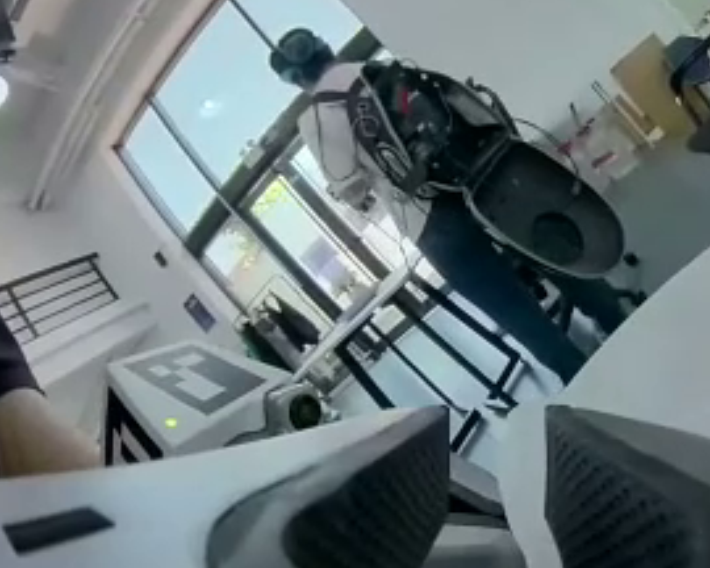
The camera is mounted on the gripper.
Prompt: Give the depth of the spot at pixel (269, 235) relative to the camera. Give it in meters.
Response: 4.986

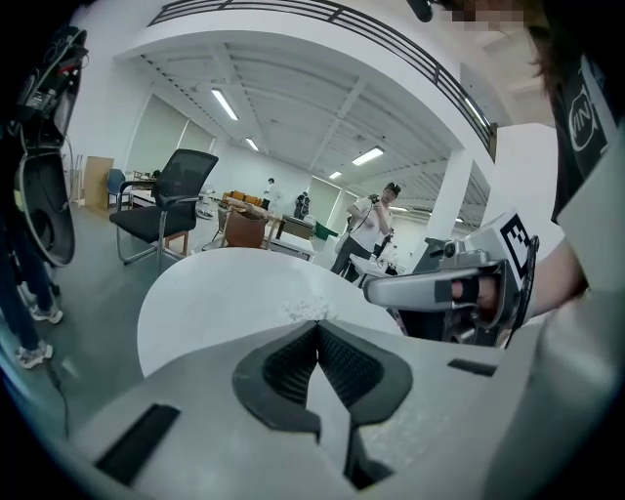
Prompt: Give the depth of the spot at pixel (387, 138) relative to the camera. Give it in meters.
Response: 2.241

